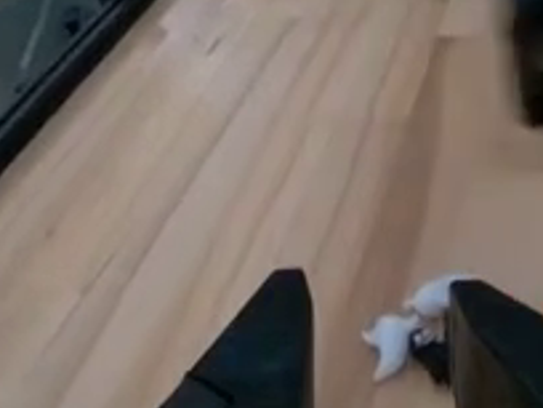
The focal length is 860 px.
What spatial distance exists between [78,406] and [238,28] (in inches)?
14.21

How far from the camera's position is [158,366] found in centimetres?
41.4

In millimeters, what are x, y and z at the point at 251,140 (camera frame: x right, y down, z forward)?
(-12, -41, 550)

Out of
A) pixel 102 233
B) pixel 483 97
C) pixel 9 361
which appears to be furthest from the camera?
pixel 483 97

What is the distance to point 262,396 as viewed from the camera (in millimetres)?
73

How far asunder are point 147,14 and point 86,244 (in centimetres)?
29.0

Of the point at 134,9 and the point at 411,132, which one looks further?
the point at 134,9

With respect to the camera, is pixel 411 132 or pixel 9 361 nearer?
pixel 9 361

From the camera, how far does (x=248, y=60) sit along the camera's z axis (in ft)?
2.080

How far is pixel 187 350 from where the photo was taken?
1.372 feet

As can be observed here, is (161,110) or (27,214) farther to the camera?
(161,110)

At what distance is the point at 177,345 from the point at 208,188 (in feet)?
0.407

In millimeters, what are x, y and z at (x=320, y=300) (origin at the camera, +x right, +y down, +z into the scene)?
(25, 47, 429)

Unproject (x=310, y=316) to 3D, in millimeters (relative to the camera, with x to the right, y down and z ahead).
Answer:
(4, 12, 96)

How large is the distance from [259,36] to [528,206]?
28.5 centimetres

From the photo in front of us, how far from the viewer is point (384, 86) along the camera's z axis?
572mm

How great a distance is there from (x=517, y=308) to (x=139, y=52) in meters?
0.609

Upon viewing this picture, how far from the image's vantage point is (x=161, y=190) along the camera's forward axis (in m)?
0.525

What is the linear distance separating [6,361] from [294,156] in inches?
7.89

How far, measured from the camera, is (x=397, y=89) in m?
0.566

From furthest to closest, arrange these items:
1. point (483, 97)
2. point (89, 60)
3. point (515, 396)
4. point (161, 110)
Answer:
point (89, 60), point (161, 110), point (483, 97), point (515, 396)

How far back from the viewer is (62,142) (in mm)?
587

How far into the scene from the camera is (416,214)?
18.30 inches
